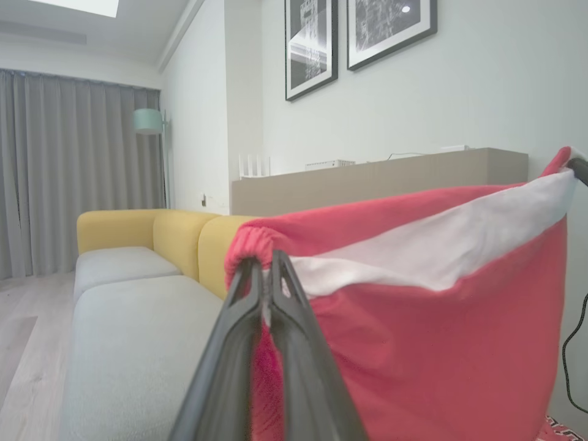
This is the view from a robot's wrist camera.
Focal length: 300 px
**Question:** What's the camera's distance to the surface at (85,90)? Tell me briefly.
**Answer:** Seen from the camera, the surface at (85,90) lies at a depth of 122 in.

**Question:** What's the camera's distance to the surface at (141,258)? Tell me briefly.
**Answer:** Seen from the camera, the surface at (141,258) lies at a depth of 81 in.

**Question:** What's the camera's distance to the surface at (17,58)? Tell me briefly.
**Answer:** Seen from the camera, the surface at (17,58) lies at a depth of 105 in.

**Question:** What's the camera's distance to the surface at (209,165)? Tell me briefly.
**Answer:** Seen from the camera, the surface at (209,165) lies at a depth of 90 in.

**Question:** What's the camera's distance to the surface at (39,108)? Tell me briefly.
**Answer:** Seen from the camera, the surface at (39,108) lies at a depth of 112 in.

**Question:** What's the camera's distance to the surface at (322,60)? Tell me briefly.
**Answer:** Seen from the camera, the surface at (322,60) lies at a depth of 63 in.

